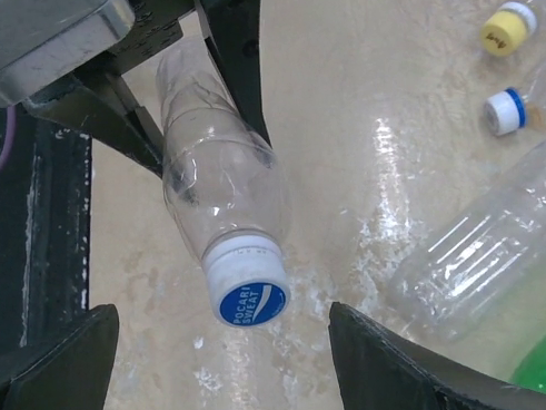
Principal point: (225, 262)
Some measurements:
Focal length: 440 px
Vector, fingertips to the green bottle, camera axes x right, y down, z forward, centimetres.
(19.4, 4.8, 11.1)
